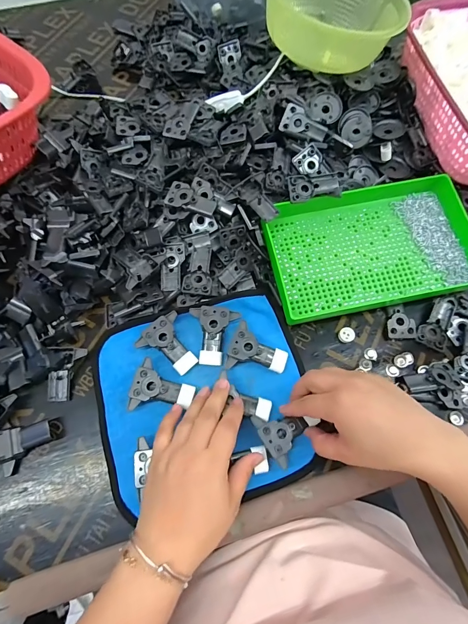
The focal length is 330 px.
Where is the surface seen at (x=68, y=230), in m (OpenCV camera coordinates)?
(-0.194, -0.096, 0.389)

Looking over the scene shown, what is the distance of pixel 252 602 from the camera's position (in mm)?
263

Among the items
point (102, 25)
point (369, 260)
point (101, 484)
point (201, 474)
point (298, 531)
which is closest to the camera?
point (201, 474)

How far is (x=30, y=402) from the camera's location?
1.223ft

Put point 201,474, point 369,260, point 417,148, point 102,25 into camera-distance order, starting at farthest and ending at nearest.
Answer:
1. point 102,25
2. point 417,148
3. point 369,260
4. point 201,474

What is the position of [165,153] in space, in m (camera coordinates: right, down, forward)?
(-0.090, -0.210, 0.439)

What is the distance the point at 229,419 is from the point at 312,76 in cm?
47.1

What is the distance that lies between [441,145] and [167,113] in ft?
1.25

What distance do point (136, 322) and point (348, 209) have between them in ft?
1.01

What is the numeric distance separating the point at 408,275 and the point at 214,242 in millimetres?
243

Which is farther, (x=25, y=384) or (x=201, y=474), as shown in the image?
(x=25, y=384)

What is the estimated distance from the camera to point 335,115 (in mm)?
464

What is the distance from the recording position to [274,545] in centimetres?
29.6

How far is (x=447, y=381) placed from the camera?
36.1 cm

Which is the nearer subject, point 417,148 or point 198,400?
point 198,400

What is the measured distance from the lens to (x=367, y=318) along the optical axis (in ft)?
1.33

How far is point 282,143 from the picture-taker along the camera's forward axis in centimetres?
42.8

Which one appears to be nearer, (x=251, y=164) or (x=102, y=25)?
(x=251, y=164)

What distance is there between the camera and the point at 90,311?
40.9cm

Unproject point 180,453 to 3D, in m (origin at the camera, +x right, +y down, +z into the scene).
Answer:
(-0.046, 0.123, 0.290)

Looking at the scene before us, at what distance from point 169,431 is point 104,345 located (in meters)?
0.14

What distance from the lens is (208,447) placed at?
29.0 cm

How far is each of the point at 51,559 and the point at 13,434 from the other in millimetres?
127
